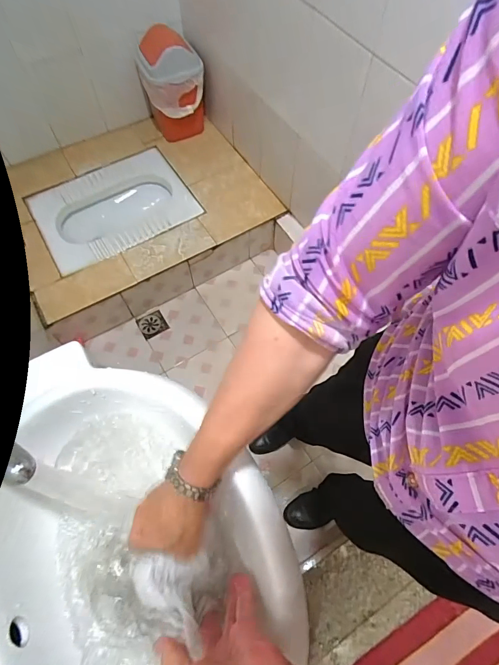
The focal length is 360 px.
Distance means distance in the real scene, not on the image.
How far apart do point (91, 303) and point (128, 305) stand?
0.439ft

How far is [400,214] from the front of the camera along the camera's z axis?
17.0cm

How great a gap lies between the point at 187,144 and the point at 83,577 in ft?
4.573

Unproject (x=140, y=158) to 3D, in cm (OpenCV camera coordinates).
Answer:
(-40.3, -64.0, 132.1)

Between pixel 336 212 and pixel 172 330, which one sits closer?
pixel 336 212

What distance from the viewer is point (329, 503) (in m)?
0.980

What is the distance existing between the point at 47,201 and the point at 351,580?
1.460 meters

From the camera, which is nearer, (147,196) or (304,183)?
(304,183)

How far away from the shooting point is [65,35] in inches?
48.04

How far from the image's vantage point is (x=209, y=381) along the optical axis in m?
1.170

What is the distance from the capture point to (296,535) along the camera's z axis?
0.956 meters

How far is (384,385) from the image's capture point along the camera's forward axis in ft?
1.135

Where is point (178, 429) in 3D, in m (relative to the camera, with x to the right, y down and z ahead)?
(-0.081, 0.112, 0.412)

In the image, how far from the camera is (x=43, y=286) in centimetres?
112.6

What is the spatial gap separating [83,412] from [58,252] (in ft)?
3.079

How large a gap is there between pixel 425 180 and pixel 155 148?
1.428 m

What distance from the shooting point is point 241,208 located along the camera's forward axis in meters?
1.292

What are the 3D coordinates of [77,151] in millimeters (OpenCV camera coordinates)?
(-647, -680, 1347)

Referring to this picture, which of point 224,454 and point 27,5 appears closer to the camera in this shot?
point 224,454

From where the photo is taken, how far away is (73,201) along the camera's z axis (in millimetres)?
1298

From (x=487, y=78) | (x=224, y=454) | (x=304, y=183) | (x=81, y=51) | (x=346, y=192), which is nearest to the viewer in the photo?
(x=487, y=78)

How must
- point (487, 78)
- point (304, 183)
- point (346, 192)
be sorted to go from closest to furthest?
point (487, 78) < point (346, 192) < point (304, 183)

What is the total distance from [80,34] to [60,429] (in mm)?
1394
